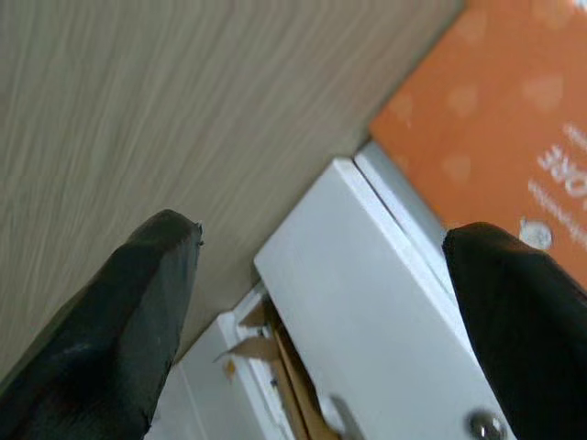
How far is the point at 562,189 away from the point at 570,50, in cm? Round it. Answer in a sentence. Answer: Measured point to point, the point at 562,189 and the point at 570,50 are 8 centimeters apart.
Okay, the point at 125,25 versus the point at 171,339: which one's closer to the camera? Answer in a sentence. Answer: Comparing how far the point at 125,25 and the point at 171,339 are from the camera, the nearer is the point at 171,339.
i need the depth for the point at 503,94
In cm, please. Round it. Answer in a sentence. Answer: Relative to the camera, the point at 503,94 sits at a depth of 23 centimeters.
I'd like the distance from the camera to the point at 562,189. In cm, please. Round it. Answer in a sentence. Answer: The estimated depth of the point at 562,189 from the camera is 21 centimeters.
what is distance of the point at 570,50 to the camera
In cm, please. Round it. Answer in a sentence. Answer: The point at 570,50 appears at a camera distance of 21 centimeters.
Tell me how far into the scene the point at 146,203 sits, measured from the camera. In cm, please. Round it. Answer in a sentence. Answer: The point at 146,203 lies at roughly 24 centimeters from the camera.
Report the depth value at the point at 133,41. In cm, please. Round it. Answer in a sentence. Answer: The range from the camera to the point at 133,41 is 15 centimeters.
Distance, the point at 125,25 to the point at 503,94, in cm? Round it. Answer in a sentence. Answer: The 3D distance between the point at 125,25 and the point at 503,94 comes to 21 centimeters.
